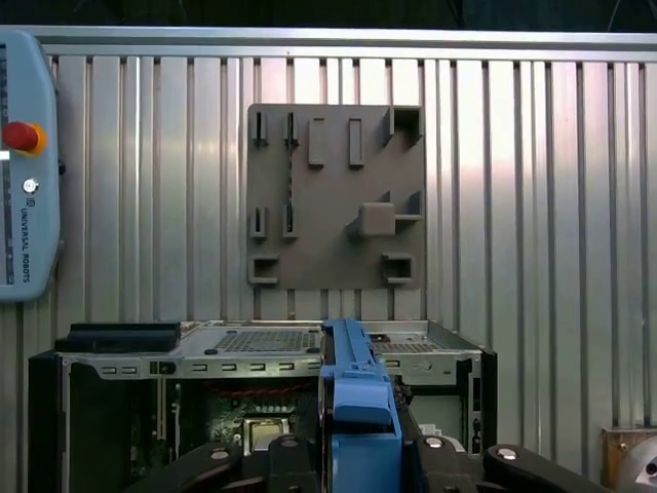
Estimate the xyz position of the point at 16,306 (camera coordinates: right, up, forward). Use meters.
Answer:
(-0.364, -0.065, 0.469)

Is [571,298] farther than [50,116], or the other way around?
[571,298]

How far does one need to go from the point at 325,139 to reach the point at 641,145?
39.2cm

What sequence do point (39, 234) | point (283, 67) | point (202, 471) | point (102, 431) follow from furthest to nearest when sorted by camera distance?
point (283, 67), point (39, 234), point (102, 431), point (202, 471)

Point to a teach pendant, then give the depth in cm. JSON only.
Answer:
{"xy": [21, 165], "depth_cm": 43.0}

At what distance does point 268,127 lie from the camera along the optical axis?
0.472 m

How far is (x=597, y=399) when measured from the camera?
0.493m

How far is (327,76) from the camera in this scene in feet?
1.589

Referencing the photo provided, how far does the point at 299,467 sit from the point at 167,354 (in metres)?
0.250

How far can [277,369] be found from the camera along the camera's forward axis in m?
0.310

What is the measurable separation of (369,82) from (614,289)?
393 mm

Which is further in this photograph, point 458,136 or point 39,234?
point 458,136

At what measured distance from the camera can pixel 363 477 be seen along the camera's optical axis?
0.385 ft

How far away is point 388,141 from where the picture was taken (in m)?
0.468

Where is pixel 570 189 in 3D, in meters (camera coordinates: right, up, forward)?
(0.297, 0.076, 0.495)

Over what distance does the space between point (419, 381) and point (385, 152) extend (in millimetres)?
271

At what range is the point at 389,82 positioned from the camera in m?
0.492

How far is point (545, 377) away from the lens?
491 millimetres
